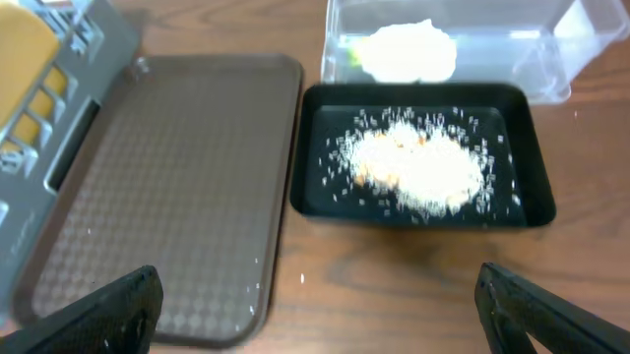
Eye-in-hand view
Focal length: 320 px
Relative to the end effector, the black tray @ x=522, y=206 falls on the right.
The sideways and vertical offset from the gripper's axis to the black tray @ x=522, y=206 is 0.235 metres right and 0.108 metres down.
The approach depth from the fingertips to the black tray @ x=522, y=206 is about 0.240 metres.
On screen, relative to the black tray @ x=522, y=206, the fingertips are lower.
